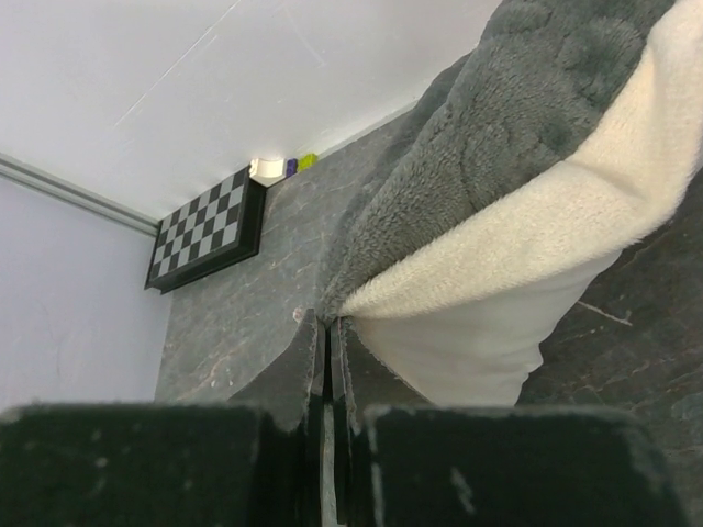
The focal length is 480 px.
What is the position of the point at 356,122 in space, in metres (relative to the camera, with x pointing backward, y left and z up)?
(-0.692, -0.007, 0.205)

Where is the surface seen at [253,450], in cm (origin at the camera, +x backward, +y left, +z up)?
(-3.4, 0.7, -1.4)

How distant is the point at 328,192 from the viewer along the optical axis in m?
0.688

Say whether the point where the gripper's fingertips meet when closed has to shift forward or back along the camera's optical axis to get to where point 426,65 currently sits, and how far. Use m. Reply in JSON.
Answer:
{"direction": "forward", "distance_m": 0.453}

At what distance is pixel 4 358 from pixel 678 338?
892 millimetres

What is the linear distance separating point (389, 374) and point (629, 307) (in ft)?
1.165

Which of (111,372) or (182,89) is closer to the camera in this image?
(182,89)

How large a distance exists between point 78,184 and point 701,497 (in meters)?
0.975

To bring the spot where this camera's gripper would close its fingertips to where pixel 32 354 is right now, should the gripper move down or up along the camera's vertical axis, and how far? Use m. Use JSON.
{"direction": "down", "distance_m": 0.134}

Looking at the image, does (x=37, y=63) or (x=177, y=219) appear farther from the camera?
(x=177, y=219)

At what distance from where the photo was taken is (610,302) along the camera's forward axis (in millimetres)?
388

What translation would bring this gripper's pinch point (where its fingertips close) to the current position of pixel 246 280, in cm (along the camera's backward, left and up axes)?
(-60.5, 16.1, -1.0)

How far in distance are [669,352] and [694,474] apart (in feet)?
0.266

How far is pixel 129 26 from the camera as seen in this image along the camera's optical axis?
0.562 m

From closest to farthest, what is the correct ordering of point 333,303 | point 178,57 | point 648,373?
point 333,303 → point 648,373 → point 178,57

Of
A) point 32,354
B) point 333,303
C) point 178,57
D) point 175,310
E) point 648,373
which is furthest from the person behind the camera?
point 175,310

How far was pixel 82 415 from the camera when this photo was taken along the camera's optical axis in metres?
0.033

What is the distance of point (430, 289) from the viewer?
0.133m

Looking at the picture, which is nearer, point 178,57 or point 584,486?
point 584,486

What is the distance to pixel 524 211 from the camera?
0.138 meters

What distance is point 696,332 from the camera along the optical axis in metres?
0.343

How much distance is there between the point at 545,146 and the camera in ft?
0.480

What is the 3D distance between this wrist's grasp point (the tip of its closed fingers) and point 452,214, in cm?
4.9

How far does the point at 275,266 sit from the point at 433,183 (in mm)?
590

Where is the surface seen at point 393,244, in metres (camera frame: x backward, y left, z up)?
(-0.137, -0.012, 0.005)

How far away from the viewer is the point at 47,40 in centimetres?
57.9

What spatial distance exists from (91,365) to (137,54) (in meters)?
0.547
